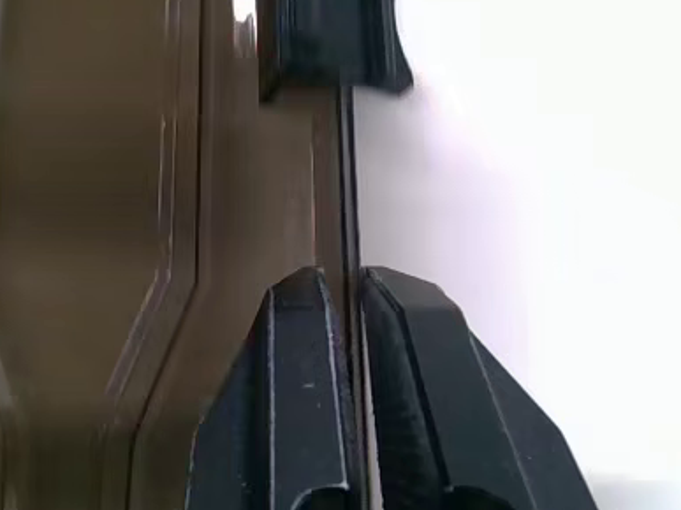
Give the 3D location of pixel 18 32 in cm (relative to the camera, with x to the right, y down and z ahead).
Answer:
(-5.5, -3.8, 11.3)

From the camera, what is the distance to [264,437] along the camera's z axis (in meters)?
0.064

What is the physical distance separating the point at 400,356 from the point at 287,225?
0.051 meters

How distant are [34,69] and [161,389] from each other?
0.192 ft

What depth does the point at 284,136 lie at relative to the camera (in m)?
0.125

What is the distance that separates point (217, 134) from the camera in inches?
4.73

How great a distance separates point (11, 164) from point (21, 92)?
0.013 m

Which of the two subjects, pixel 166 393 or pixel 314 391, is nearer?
pixel 314 391

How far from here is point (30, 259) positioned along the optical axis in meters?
0.102

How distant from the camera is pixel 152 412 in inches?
3.95

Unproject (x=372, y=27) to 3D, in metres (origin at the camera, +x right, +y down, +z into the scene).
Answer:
(0.005, -0.040, 0.125)

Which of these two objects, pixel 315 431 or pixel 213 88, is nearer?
pixel 315 431

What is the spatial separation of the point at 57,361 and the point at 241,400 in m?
0.043

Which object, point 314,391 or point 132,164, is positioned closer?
point 314,391

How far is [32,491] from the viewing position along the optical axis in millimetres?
92

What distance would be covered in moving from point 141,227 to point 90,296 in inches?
0.56

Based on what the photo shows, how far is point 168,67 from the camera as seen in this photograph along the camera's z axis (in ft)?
0.399

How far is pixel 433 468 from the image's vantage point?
0.063 meters

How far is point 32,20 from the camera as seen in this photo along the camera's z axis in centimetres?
11.5

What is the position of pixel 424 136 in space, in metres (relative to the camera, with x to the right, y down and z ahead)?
(0.016, -0.023, 0.136)
